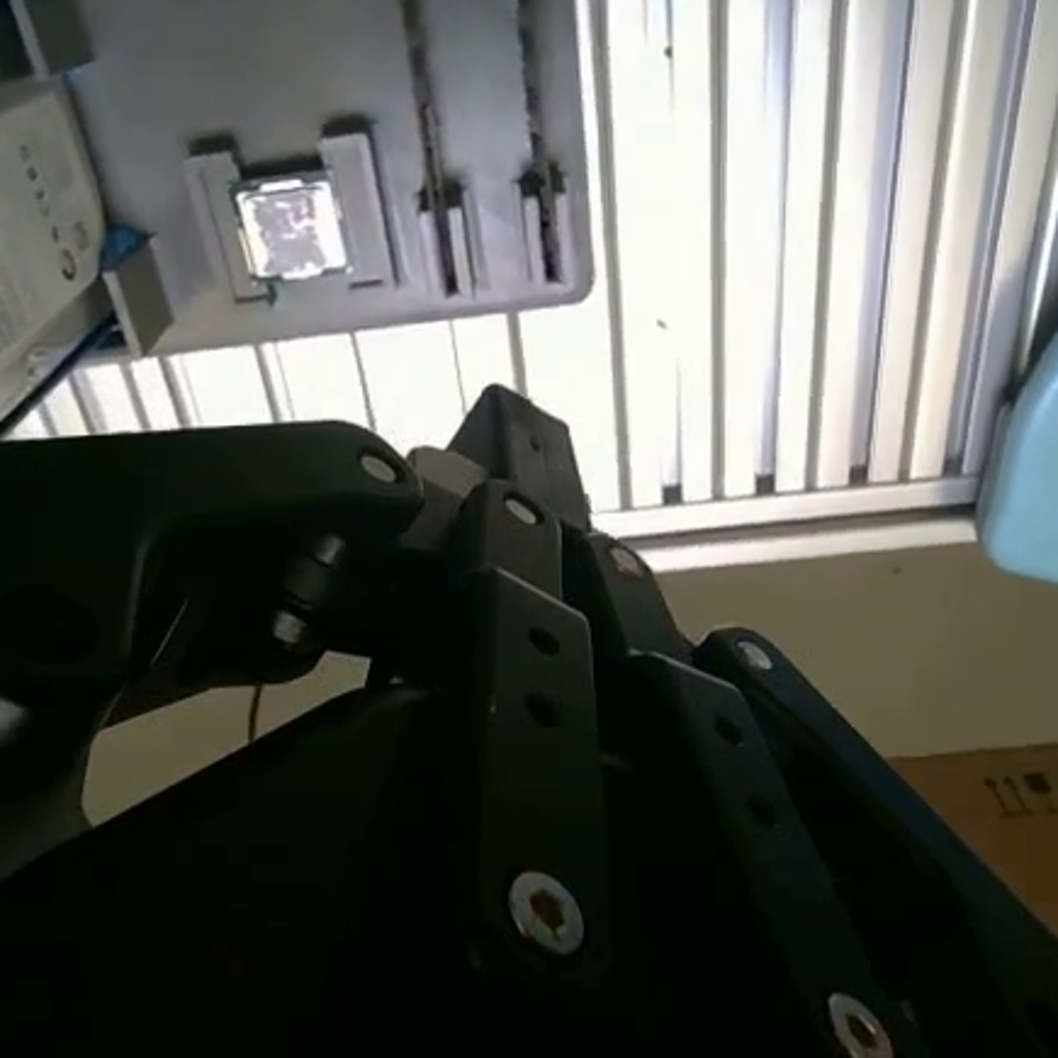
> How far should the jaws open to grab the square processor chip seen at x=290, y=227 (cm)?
3.5 cm
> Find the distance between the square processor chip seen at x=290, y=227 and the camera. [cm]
33.6 cm
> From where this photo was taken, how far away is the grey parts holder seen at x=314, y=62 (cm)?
31.8 cm
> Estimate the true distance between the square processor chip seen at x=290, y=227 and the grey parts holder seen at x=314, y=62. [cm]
5.5 cm
